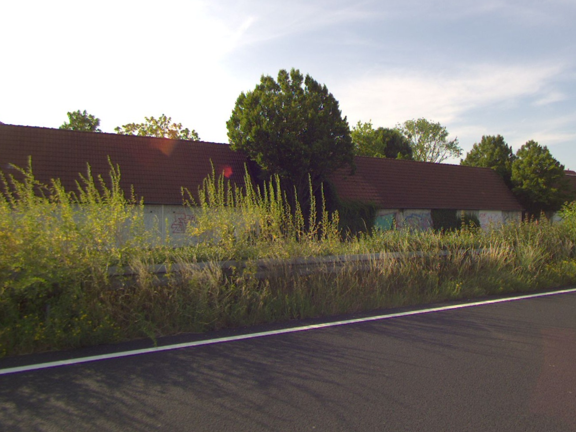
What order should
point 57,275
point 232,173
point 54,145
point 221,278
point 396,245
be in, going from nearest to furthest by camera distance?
point 57,275 < point 221,278 < point 396,245 < point 54,145 < point 232,173

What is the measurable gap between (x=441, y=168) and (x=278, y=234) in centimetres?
3485

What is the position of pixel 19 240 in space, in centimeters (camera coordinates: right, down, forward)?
(-332, 29, 541)

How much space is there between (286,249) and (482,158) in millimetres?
41855

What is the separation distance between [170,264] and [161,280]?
254 millimetres

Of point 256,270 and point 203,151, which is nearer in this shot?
point 256,270

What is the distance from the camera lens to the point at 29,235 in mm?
4589

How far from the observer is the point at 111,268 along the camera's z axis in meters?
5.31

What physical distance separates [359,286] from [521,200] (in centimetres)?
4079

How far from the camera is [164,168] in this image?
84.7 feet

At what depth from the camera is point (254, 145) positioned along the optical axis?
81.0ft

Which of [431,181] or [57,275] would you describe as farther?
[431,181]

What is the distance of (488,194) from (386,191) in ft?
39.7

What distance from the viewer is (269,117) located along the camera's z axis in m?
25.4

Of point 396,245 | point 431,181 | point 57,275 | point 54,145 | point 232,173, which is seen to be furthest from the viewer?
point 431,181

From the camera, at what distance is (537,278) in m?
8.88

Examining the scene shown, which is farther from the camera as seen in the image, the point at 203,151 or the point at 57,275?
the point at 203,151

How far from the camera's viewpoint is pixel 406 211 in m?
33.6

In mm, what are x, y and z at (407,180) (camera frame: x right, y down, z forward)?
(9787, -2750, 35211)

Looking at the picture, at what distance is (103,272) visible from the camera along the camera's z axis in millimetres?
5515

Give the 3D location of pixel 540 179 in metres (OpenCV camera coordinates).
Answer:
(23.73, -3.24, 40.38)

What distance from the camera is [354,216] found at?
101ft

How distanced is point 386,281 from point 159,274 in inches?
154
